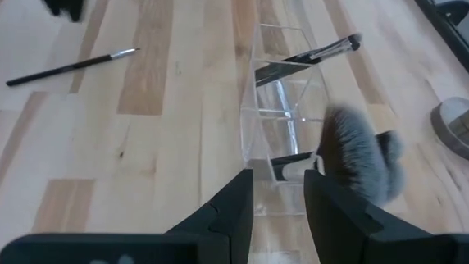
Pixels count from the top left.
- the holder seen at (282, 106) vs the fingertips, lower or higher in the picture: higher
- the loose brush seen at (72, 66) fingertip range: 0.307 metres
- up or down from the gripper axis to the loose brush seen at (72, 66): up
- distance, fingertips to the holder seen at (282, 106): 0.227 metres
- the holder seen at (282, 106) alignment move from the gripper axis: right by 0.025 metres and down by 0.030 metres
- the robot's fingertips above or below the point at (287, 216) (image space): above
